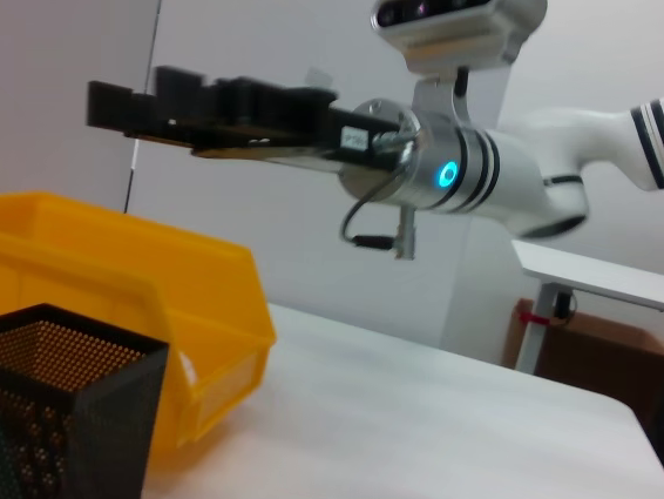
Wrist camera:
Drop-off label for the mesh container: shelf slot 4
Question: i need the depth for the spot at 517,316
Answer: 263 centimeters

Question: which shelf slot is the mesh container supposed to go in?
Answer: It goes in shelf slot 4.

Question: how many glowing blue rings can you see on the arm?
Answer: There is one glowing blue ring.

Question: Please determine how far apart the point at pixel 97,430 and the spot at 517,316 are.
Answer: 247 centimeters

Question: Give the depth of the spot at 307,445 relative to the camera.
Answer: 51 centimeters

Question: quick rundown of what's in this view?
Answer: A white robot arm with a black gripper reaches in over a white tabletop. A yellow plastic bin and a black mesh container sit on the left, with pale walls behind. There's a white surface and something brown and boxy in the background on the right.

